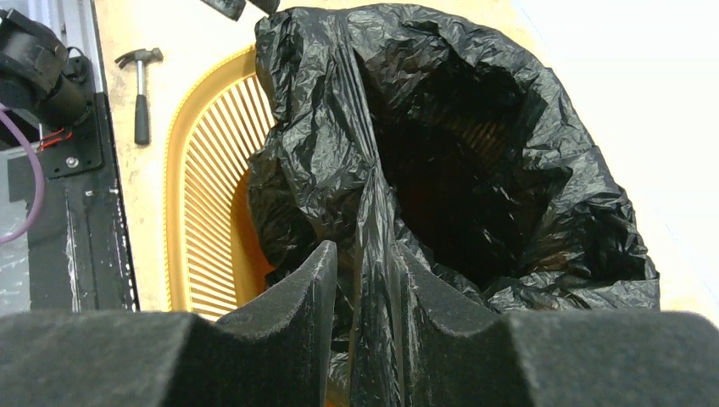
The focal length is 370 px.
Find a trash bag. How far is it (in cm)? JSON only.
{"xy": [465, 161], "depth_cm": 28.6}
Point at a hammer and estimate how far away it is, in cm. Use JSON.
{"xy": [143, 57], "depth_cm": 56.5}
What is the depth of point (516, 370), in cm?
3.5
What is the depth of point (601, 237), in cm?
19.6
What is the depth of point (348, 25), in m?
0.22
